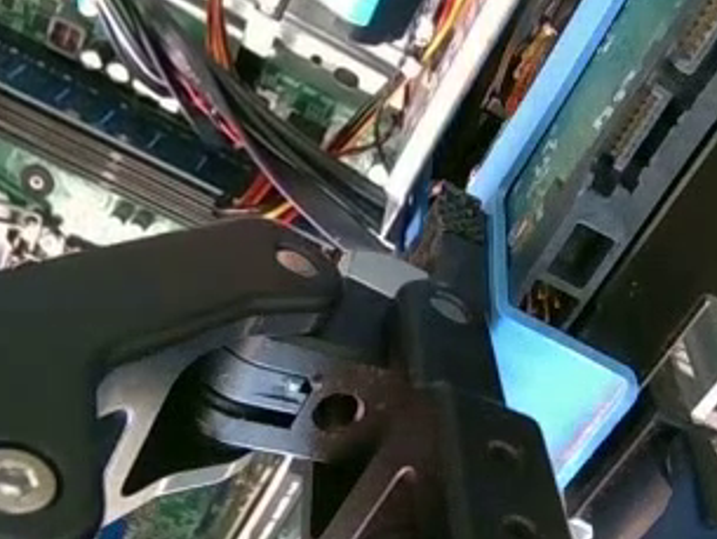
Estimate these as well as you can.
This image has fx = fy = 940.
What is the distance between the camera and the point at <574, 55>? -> 5.8 in
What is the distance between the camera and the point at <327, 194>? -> 10.5 in
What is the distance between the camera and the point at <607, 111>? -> 5.4 in
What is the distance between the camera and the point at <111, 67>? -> 12.6 in
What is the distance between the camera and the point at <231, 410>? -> 4.1 in
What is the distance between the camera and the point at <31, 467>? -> 2.8 in
